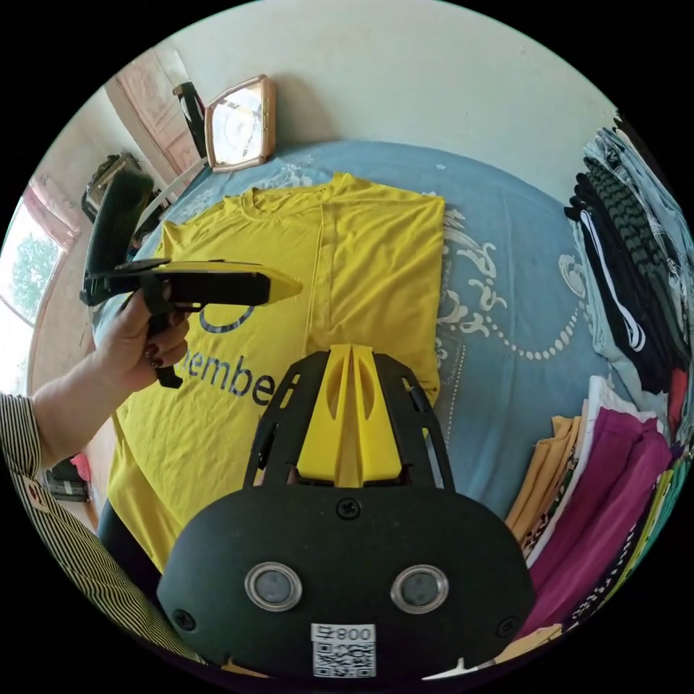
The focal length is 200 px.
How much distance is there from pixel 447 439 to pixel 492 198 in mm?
446

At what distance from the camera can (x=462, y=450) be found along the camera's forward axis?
172 mm

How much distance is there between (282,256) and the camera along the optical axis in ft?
0.93

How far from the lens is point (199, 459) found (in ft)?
0.66

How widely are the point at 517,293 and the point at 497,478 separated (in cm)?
23.5

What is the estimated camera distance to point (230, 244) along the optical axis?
31.9cm

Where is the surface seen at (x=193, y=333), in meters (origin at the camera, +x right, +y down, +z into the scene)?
(-0.249, -0.030, 0.266)

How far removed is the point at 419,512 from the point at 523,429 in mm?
216

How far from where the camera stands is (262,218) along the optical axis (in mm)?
332

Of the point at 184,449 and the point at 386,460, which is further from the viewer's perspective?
the point at 184,449

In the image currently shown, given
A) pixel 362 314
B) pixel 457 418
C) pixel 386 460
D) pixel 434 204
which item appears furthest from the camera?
pixel 434 204

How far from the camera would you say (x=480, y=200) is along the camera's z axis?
27.2 cm

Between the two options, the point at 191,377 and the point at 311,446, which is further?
the point at 191,377

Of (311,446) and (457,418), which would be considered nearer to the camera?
(311,446)

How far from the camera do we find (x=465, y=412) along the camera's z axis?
0.18 metres

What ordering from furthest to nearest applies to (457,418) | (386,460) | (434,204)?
1. (434,204)
2. (457,418)
3. (386,460)

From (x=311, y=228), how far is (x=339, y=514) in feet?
1.17

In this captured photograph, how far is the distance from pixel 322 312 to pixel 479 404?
0.20 metres

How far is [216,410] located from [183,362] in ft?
0.36

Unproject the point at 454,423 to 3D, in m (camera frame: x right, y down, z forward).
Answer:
(0.107, 0.072, 0.182)

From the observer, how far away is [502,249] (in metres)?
0.24

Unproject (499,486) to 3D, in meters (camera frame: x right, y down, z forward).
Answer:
(0.158, 0.141, 0.150)

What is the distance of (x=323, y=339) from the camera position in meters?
0.23
